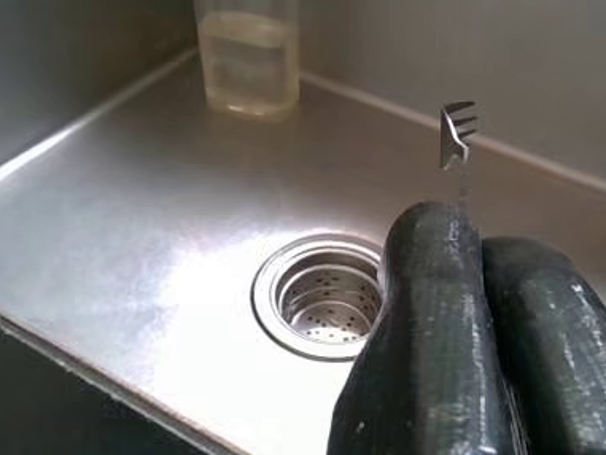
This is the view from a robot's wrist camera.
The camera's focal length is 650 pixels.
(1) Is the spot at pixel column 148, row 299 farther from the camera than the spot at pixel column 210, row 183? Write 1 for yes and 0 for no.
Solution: 0
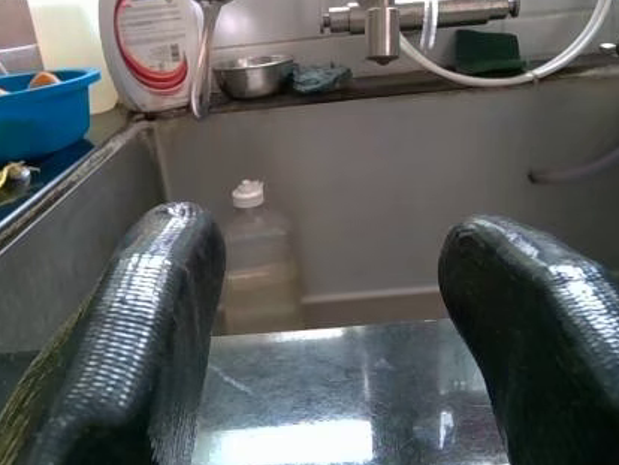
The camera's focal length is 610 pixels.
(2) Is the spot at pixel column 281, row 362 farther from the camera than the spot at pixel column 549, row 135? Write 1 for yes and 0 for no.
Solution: 0
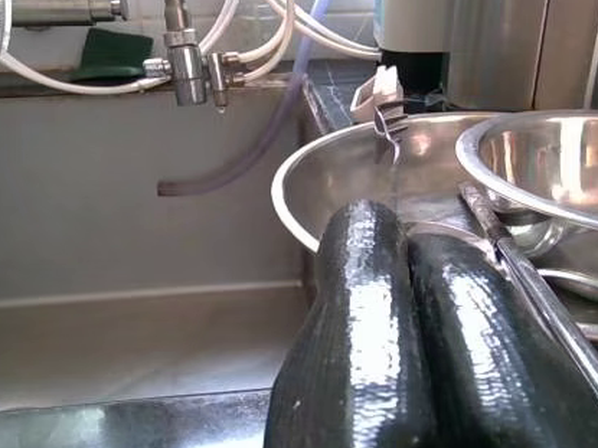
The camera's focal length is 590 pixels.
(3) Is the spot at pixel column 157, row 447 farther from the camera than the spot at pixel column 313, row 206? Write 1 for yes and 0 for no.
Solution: 0
